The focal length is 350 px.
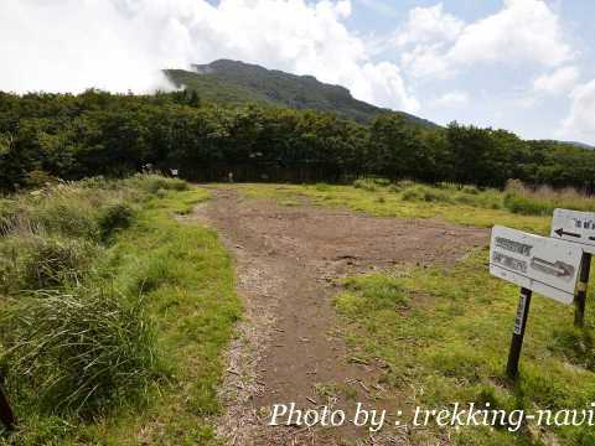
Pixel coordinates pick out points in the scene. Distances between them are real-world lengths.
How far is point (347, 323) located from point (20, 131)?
1720 inches

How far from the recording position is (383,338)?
14.1 ft

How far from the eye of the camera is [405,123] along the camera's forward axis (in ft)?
102

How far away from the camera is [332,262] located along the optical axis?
6.97 metres

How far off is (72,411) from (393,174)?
30171 mm

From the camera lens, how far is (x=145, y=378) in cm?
340

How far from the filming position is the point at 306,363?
388 cm

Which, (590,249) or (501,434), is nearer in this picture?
(501,434)

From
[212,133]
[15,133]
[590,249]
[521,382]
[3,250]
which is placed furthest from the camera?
[15,133]

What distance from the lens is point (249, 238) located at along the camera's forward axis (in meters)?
8.42

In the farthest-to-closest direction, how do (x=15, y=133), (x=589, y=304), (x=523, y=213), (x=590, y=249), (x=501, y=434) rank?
(x=15, y=133) → (x=523, y=213) → (x=589, y=304) → (x=590, y=249) → (x=501, y=434)

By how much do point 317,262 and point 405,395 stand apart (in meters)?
3.71

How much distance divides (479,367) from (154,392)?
10.9ft

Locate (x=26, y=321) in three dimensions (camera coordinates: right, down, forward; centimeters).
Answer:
(-290, 105, 356)

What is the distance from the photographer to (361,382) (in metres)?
3.57

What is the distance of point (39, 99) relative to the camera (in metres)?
50.3

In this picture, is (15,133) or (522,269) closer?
(522,269)

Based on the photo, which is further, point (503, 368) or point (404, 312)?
point (404, 312)

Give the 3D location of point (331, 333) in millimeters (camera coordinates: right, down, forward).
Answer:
(417, 1398, 4446)

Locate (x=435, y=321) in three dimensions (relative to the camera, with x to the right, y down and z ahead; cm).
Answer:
(181, 130, 475)

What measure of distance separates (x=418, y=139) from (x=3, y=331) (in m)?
30.7

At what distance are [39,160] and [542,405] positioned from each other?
131 feet

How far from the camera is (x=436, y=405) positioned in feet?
10.7
